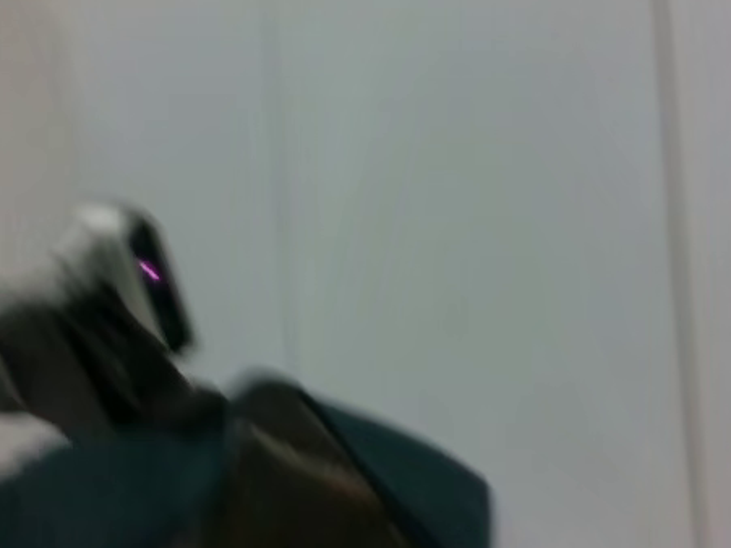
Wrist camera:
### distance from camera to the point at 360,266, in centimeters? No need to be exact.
Approximately 73 centimeters

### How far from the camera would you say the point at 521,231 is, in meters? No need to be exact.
Approximately 0.62 meters

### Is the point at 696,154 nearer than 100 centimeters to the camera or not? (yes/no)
Yes

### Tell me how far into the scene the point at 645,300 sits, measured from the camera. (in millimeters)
Approximately 553 millimeters

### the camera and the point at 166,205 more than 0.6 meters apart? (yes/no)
Yes

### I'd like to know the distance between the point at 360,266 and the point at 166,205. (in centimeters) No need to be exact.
Approximately 28 centimeters

